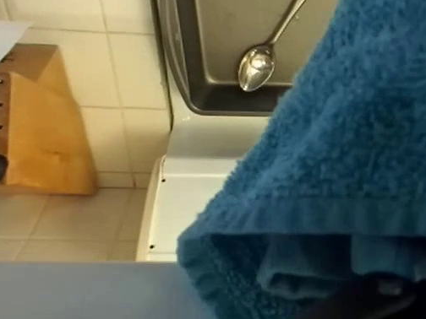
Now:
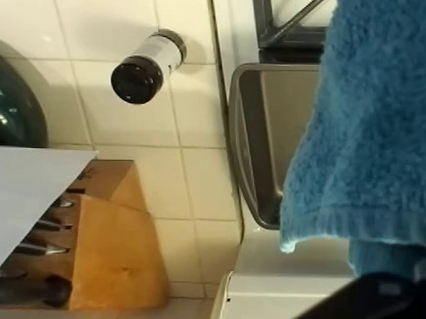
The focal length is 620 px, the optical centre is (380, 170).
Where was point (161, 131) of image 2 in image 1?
[85, 15]
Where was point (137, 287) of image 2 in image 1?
[67, 172]
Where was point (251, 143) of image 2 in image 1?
[182, 26]
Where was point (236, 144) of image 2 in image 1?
[167, 27]
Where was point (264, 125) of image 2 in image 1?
[194, 10]
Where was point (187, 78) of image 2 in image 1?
out of view
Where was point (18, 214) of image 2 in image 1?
out of view
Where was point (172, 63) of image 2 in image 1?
out of view
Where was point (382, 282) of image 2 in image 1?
on the gripper
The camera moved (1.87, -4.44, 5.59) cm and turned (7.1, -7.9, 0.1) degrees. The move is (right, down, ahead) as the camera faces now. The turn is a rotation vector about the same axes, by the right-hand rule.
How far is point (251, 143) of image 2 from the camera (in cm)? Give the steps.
In image 1: (182, 26)
Lens distortion: small
With the camera's turn undone = (182, 26) rotated by (-7.1, 7.9, -0.1) degrees = (276, 109)
Parallax in y = 109 − 143 = -34 px
Pixels from centre = 109 − 170 = -61 px
Depth = (focal length × move down − pixels from centre × move ahead) ÷ parallax = (620 × (-4.44) − (-61) × 5.59) ÷ (-34) = (-2752.8 − (-340.99)) ÷ (-34) = -2411.81 ÷ (-34) = 70.9 cm
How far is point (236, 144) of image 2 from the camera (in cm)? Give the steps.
In image 1: (167, 27)
Lens distortion: small
With the camera's turn undone = (167, 27) rotated by (-7.1, 7.9, -0.1) degrees = (262, 110)
Parallax in y = 110 − 144 = -34 px
Pixels from centre = 110 − 170 = -60 px
Depth = (focal length × move down − pixels from centre × move ahead) ÷ parallax = (620 × (-4.44) − (-60) × 5.59) ÷ (-34) = (-2752.8 − (-335.4)) ÷ (-34) = -2417.4 ÷ (-34) = 71.1 cm
